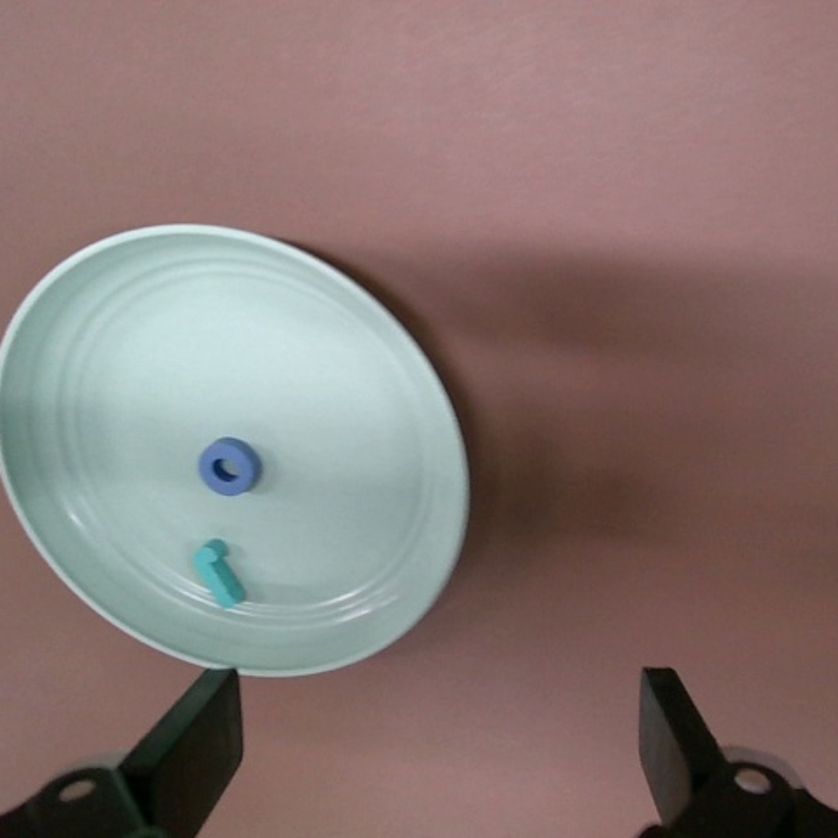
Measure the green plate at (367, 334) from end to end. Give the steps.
True span ≈ 19.6 cm
Edge pixels: (18, 309), (441, 591)
Span in the image = √((441 - 18)² + (591 - 309)²) = 508 px
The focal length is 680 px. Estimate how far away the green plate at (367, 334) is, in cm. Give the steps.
Depth = focal length · true span / span in the image = 680 · 19.6 / 508 = 26.2 cm
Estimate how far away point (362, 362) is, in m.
0.272
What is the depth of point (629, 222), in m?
0.248
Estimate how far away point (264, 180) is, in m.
0.256
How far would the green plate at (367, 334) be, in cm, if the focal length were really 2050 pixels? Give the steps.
Depth = focal length · true span / span in the image = 2050 · 19.6 / 508 = 79.1 cm
